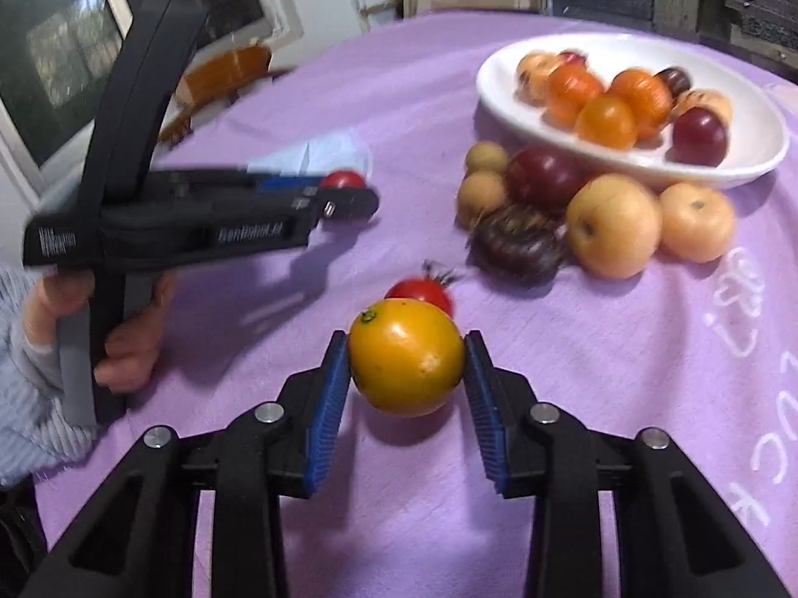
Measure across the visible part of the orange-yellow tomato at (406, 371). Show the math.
Real size ~ 3.7 cm
Edges: (406, 298), (406, 417)
Size in pixels = 417 - 298 = 119 px
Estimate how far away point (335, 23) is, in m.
1.326
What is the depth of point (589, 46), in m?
0.310
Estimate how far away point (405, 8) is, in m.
1.416
